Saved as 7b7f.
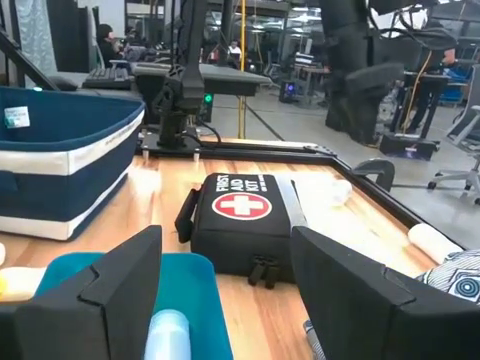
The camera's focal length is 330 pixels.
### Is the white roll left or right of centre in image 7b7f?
right

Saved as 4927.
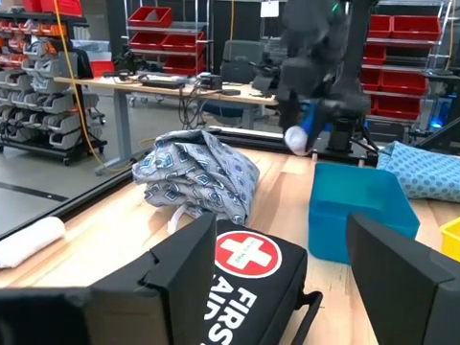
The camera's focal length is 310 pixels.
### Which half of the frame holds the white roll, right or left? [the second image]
left

